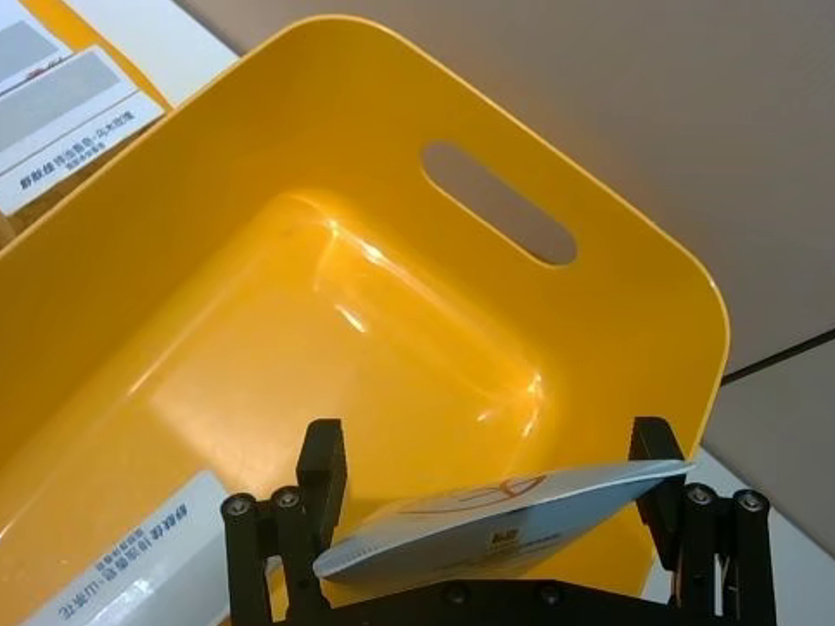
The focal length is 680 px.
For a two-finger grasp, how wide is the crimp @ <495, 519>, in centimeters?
1.5 cm
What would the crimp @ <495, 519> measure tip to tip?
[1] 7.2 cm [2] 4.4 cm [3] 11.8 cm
1
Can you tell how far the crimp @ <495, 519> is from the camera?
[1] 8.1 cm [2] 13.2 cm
2
